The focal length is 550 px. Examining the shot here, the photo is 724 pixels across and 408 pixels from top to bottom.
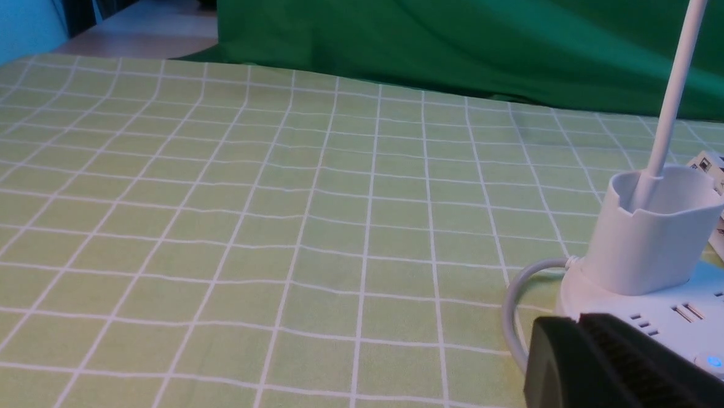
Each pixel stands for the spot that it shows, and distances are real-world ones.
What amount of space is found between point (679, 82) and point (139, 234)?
1.184 ft

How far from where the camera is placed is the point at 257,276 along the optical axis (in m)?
0.371

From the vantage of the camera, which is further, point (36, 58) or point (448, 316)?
point (36, 58)

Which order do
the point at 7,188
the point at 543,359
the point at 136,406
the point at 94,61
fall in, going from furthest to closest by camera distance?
the point at 94,61 → the point at 7,188 → the point at 136,406 → the point at 543,359

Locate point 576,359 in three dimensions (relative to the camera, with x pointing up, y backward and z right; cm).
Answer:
(-2.7, -9.7, 3.8)

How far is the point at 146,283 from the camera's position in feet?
1.189

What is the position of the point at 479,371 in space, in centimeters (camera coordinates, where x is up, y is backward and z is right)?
(-9.3, -30.7, 6.5)

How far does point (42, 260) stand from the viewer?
0.380m

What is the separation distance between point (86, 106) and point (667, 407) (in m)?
0.617

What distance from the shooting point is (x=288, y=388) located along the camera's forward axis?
0.971 feet

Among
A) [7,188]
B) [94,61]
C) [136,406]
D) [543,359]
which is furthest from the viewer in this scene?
[94,61]

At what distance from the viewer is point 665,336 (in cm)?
28.7

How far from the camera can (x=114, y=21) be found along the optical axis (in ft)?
2.785

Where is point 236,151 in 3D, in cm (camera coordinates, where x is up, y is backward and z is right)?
(4.9, -51.6, -11.6)

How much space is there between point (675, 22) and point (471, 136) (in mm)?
238

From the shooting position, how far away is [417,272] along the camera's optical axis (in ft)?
1.238

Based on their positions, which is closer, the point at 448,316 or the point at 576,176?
the point at 448,316

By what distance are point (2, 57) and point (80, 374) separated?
0.553 metres

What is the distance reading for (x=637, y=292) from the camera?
1.033 ft

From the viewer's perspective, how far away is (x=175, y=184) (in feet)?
1.528

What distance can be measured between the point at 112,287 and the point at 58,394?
3.30 inches

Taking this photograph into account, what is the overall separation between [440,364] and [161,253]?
208 millimetres

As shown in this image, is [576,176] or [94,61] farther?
[94,61]
